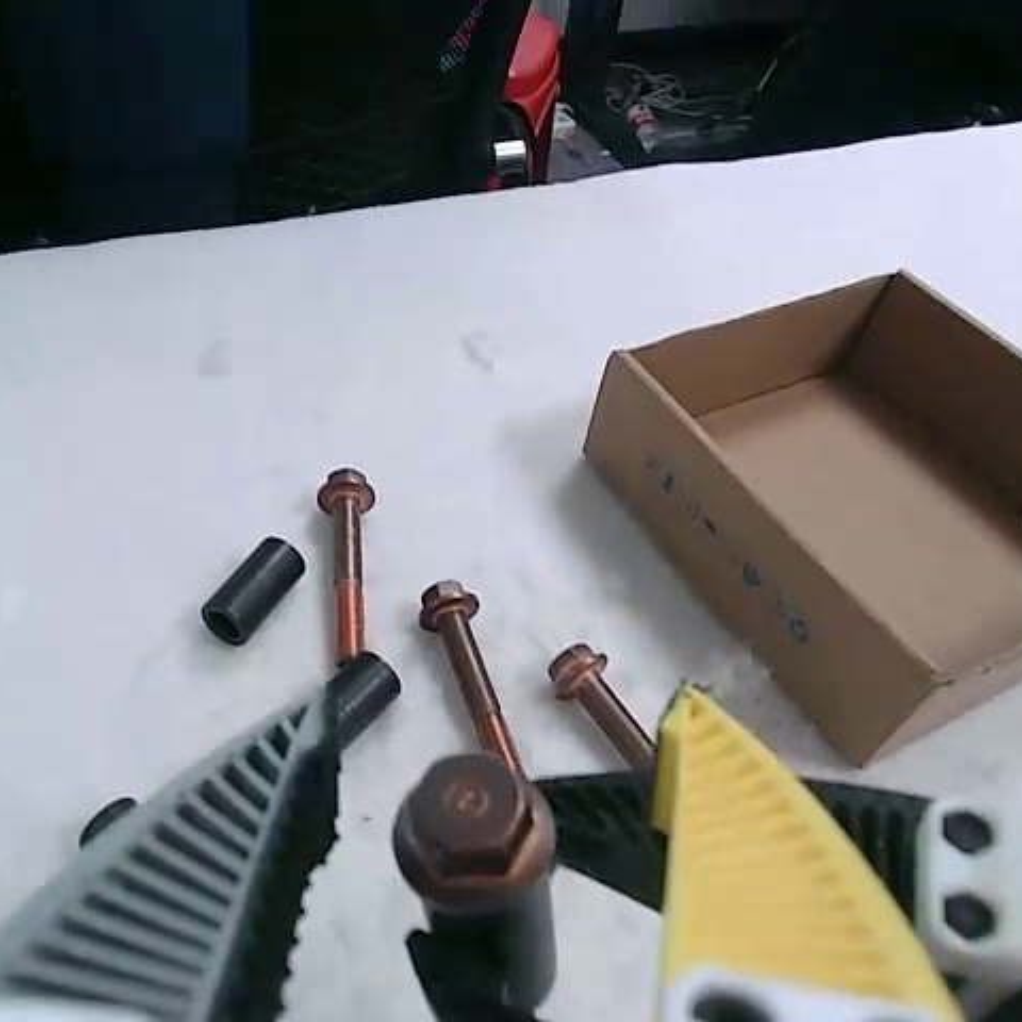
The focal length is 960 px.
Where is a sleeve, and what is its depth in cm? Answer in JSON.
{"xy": [250, 590], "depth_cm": 30.5}
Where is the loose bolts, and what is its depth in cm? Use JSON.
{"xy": [467, 663], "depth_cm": 29.8}
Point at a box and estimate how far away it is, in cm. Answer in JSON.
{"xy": [744, 578], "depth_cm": 31.2}
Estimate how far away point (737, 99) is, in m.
2.37
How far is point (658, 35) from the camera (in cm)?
245.0
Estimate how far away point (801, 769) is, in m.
0.29
